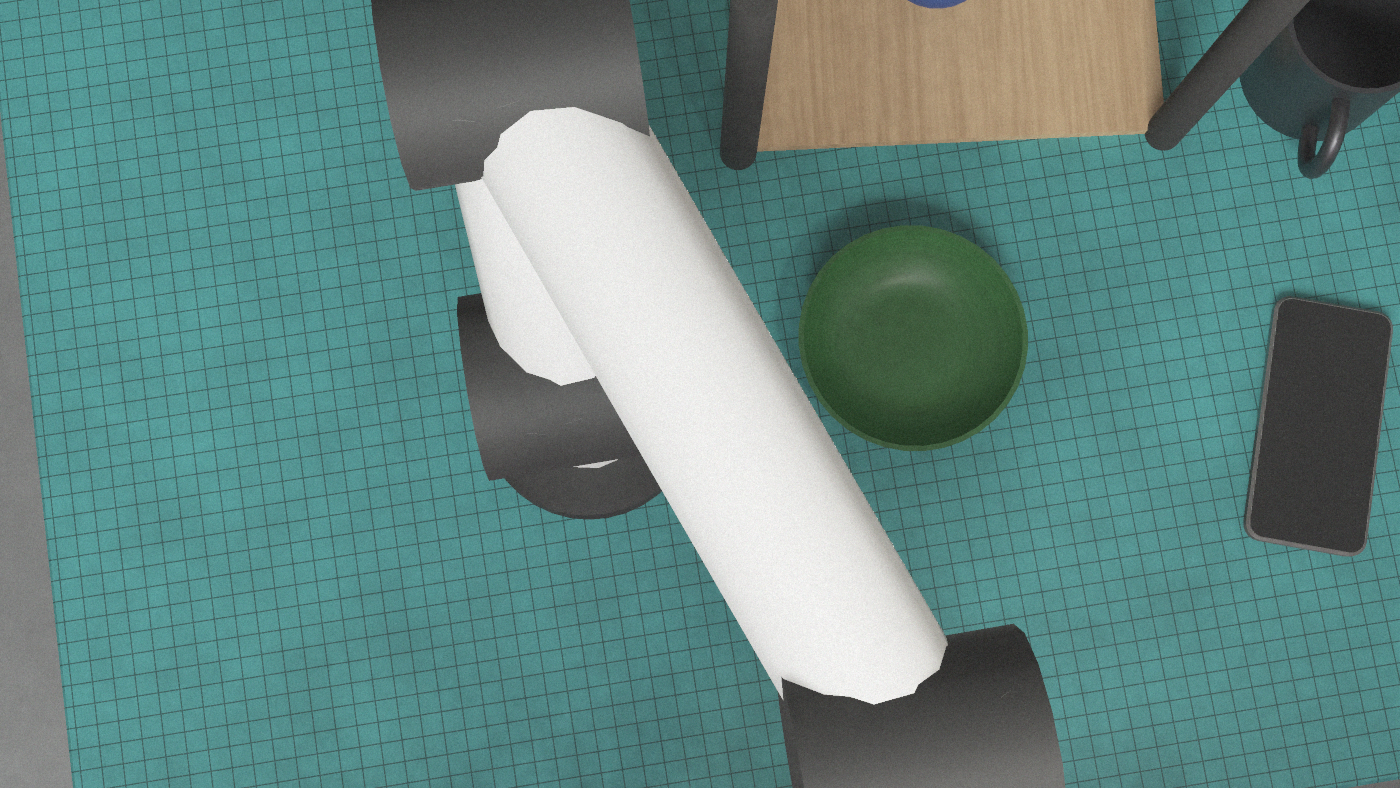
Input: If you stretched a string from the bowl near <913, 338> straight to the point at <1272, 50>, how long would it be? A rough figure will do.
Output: 26 centimeters.
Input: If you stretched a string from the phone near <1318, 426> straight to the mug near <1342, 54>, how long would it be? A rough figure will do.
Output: 22 centimeters.
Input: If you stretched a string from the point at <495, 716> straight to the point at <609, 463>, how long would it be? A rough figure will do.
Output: 16 centimeters.
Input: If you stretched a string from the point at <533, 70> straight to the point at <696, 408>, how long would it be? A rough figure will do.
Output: 15 centimeters.
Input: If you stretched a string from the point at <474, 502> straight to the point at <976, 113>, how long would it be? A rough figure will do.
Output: 37 centimeters.
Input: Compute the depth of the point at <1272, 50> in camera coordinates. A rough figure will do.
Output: 103 centimeters.
